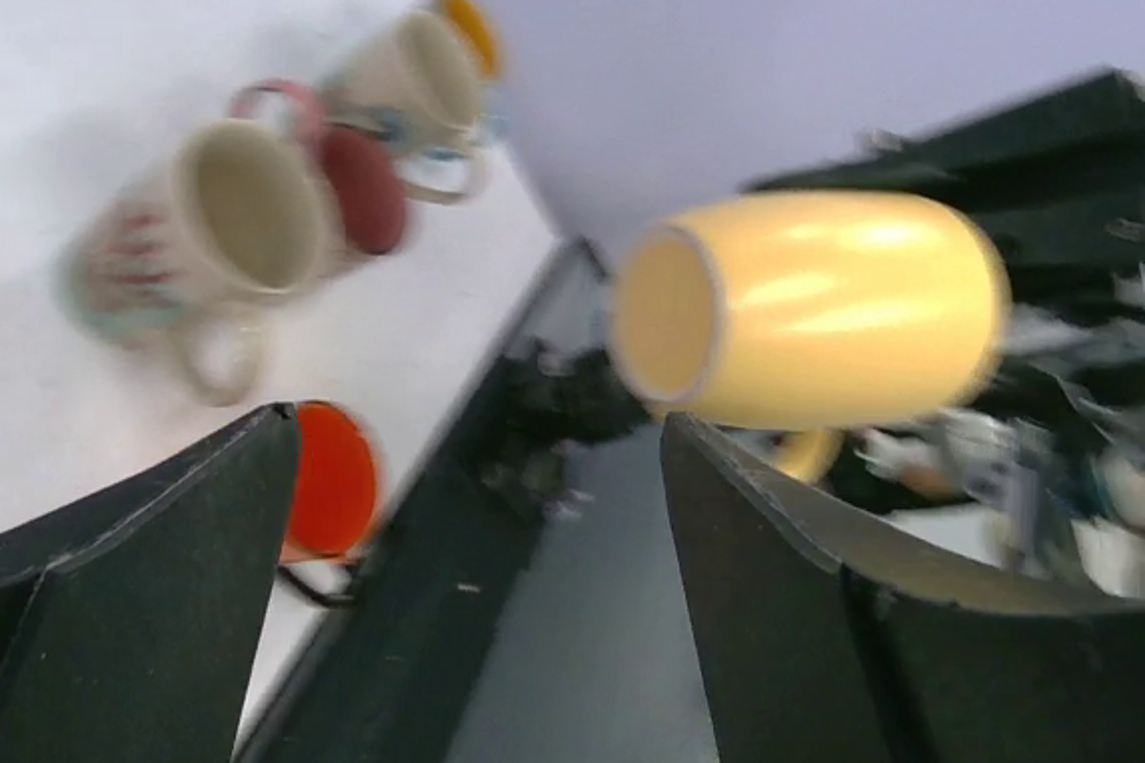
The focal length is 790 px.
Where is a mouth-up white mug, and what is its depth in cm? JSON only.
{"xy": [228, 226], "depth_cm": 45.6}
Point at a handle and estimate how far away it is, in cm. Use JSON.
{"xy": [240, 316], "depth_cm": 37.8}
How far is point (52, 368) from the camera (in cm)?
41.9
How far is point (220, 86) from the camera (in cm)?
56.5
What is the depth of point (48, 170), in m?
0.447
